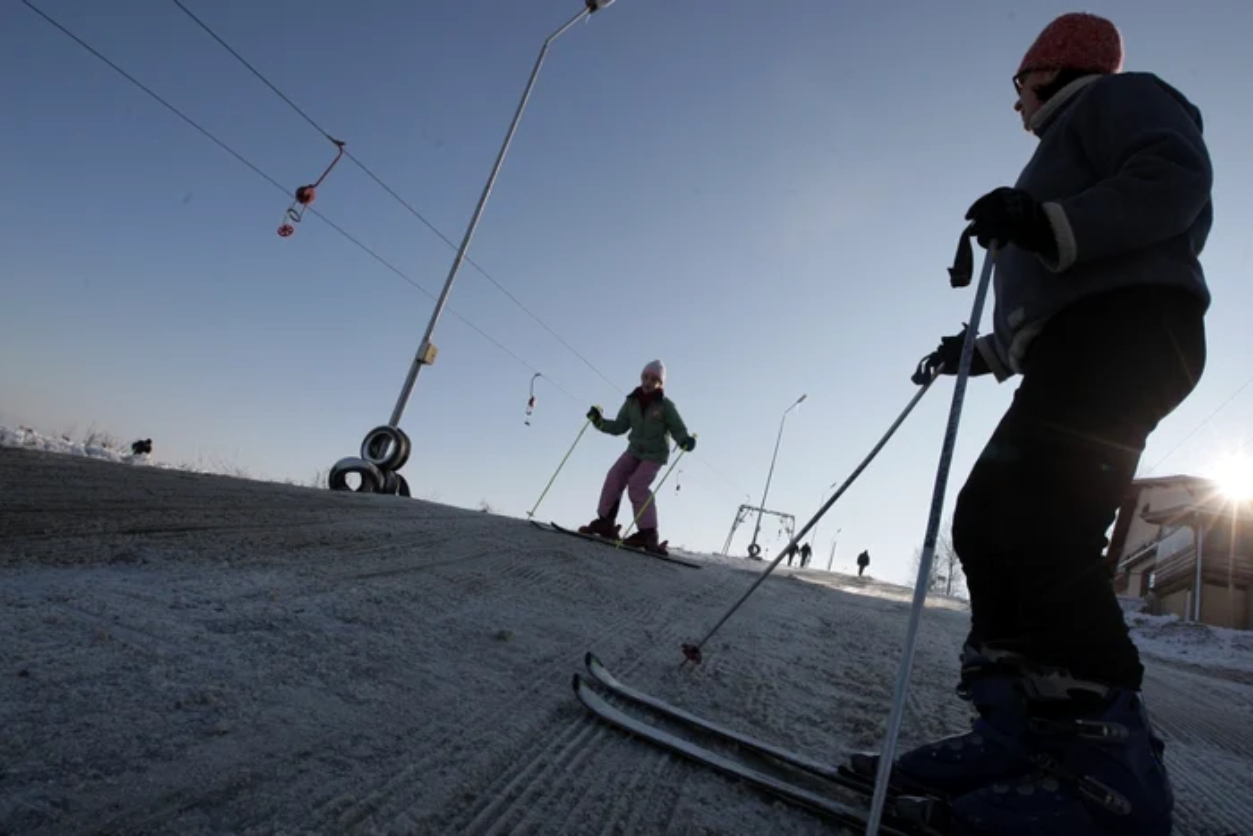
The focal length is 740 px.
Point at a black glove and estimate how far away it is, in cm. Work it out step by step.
Location: (1012, 222)
Endpoints: (971, 206), (1056, 240)
Size in pixels = √((1056 - 971)² + (240 - 206)²) = 92 px
Actual size ≈ 17.6 cm
Distance = focal length · actual size / size in pixels = 740 · 17.6 / 92 = 141.6 cm
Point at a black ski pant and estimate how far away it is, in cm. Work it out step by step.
Location: (1074, 478)
Endpoints: (1021, 650), (1132, 289)
Size in pixels = √((1132 - 1021)² + (650 - 289)²) = 378 px
Actual size ≈ 71.4 cm
Distance = focal length · actual size / size in pixels = 740 · 71.4 / 378 = 139.8 cm
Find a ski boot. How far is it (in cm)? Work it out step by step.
Location: (972, 745)
Endpoints: (901, 792), (1021, 693)
Size in pixels = √((1021 - 901)² + (792 - 693)²) = 156 px
Actual size ≈ 29.4 cm
Distance = focal length · actual size / size in pixels = 740 · 29.4 / 156 = 139.5 cm
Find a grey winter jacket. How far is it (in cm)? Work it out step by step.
Location: (1107, 206)
Endpoints: (1003, 378), (1175, 92)
Size in pixels = √((1175 - 1003)² + (378 - 92)²) = 334 px
Actual size ≈ 66.3 cm
Distance = focal length · actual size / size in pixels = 740 · 66.3 / 334 = 146.9 cm
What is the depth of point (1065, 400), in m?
1.416
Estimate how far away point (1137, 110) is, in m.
1.505
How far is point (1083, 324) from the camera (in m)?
1.443
